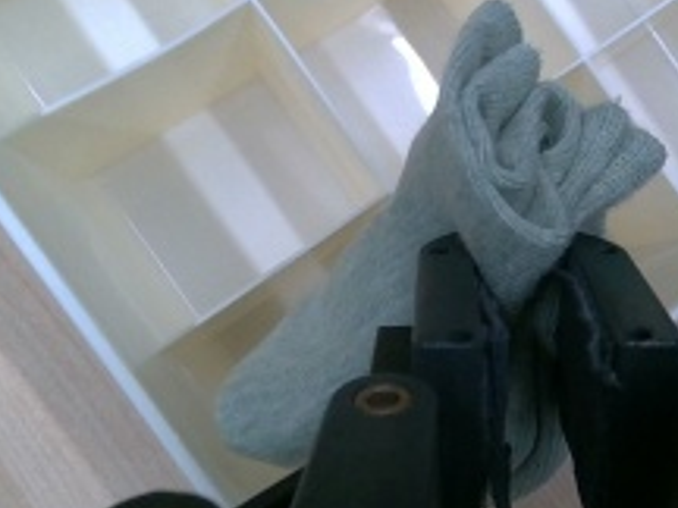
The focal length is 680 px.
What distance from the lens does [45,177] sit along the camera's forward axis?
0.185m

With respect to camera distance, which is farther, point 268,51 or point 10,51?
point 10,51

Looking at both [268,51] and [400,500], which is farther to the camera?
[268,51]

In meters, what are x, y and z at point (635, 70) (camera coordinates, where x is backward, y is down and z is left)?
(-0.217, -0.063, -0.101)

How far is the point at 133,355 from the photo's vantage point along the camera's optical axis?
0.475ft

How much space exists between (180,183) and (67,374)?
0.201 ft

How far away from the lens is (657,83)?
0.218 metres

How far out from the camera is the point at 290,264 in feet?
0.655

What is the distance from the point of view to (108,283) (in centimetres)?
18.8

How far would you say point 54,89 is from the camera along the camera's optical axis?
0.691 feet

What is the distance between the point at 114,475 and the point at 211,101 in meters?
0.109

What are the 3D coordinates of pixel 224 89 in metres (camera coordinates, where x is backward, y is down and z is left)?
(-0.206, -0.048, 0.032)

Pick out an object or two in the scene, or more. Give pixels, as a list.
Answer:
- rolled grey sock [506,161]

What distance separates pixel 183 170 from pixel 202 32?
2.01 inches

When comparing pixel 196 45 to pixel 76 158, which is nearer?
pixel 196 45

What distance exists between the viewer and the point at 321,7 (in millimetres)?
196

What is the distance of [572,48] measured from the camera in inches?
6.87

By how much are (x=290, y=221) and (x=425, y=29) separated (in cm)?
7.5
